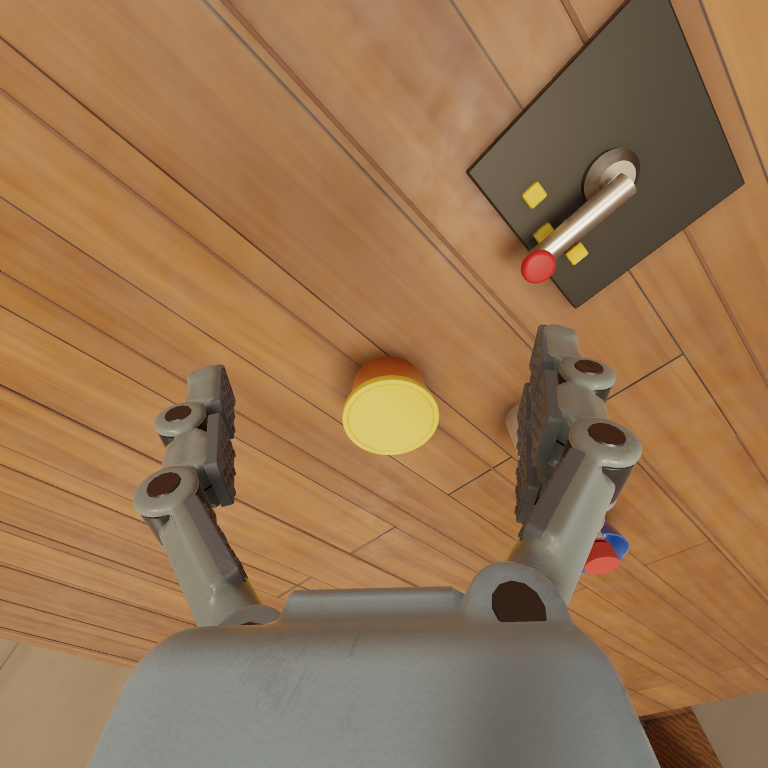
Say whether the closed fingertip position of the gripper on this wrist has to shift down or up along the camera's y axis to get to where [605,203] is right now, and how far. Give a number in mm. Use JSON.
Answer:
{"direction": "up", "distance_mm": 139}

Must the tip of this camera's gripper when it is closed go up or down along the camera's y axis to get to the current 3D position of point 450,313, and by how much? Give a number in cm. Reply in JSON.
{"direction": "up", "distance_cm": 7.4}

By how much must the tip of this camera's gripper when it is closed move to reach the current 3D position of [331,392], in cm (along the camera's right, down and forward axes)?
(-6.4, 1.3, 30.8)

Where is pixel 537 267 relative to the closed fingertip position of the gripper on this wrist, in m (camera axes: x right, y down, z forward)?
(0.131, -0.096, 0.157)

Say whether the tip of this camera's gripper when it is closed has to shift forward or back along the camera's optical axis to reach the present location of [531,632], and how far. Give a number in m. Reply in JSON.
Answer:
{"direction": "back", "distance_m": 0.096}

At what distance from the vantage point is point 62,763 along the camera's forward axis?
2121 millimetres

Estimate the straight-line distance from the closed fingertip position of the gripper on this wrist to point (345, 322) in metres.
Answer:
0.263

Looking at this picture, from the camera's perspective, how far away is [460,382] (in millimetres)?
445

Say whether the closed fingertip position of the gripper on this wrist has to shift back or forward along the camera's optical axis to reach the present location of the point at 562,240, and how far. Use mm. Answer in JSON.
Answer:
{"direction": "forward", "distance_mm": 152}

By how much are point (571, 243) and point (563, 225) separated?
0.053ft

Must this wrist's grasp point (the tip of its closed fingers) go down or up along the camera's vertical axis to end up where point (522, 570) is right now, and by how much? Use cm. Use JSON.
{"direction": "down", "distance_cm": 3.2}

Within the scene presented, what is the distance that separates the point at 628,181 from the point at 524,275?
3.78 inches

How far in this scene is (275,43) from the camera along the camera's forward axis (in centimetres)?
26.5

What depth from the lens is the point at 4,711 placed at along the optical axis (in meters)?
2.089

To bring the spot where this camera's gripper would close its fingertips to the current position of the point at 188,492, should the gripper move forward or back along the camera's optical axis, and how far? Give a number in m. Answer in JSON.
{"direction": "back", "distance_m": 0.056}

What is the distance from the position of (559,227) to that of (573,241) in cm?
1.6

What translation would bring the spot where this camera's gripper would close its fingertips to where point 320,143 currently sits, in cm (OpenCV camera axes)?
(-5.1, -19.9, 15.5)

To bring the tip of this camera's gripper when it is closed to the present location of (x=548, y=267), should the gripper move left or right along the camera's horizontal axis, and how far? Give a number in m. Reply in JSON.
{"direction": "right", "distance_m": 0.141}

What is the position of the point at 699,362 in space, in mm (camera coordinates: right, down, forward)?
(375, -26, 428)

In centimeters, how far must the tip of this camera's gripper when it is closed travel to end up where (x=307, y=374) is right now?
30.6
